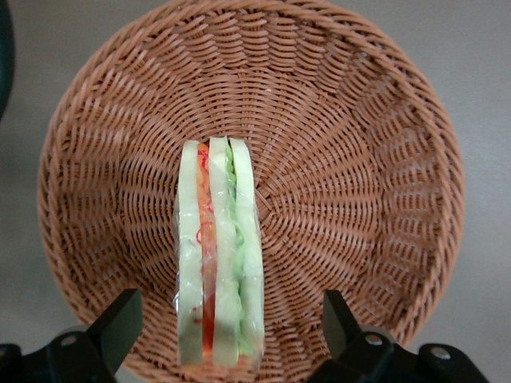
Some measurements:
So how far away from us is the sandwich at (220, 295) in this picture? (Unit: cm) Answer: 17.1
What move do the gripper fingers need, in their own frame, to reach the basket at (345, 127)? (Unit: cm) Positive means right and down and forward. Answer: +8.2, -9.2, +9.6
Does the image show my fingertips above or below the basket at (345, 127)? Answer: below
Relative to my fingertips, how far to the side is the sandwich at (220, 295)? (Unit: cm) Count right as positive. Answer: -0.8
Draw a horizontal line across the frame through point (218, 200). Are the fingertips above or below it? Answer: below
